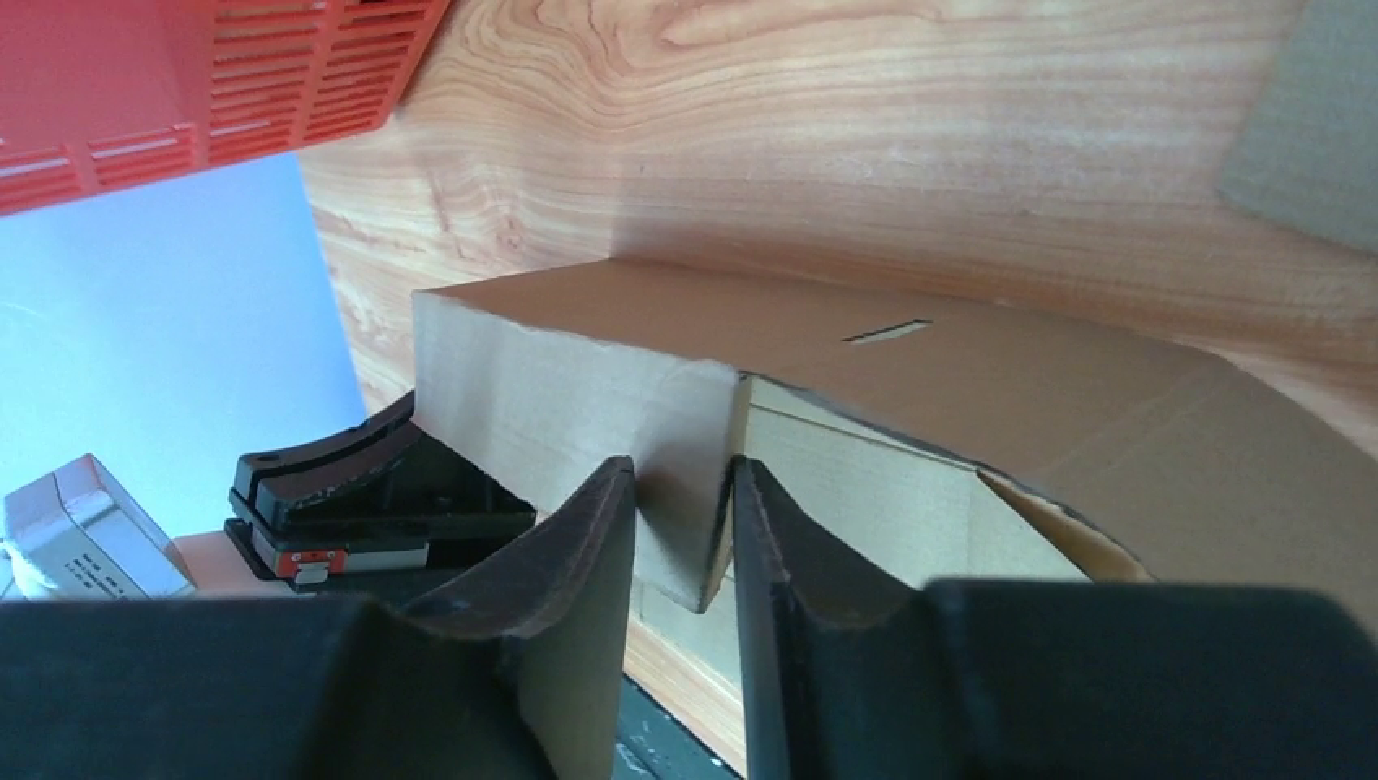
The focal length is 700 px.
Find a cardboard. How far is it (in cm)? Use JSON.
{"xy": [1011, 415], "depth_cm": 11.4}
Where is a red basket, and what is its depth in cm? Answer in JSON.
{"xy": [155, 88], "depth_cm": 29.2}
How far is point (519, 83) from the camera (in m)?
0.324
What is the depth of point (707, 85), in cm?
23.5
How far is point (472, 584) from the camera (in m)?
0.078
